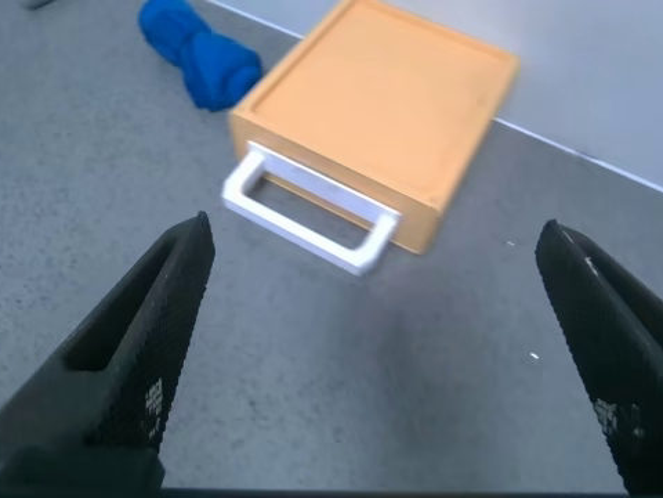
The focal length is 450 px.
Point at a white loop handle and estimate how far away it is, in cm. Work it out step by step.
Pixel: (263, 161)
Opposite edges: (234, 172), (383, 247)
Size in pixels = √((383 - 234)² + (247 - 172)²) = 167 px
Real size ≈ 14.6 cm
Distance from the camera = focal length · real size / size in pixels = 450 · 14.6 / 167 = 39.3 cm
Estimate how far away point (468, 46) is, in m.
0.44
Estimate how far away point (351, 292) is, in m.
0.39
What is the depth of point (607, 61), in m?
0.41
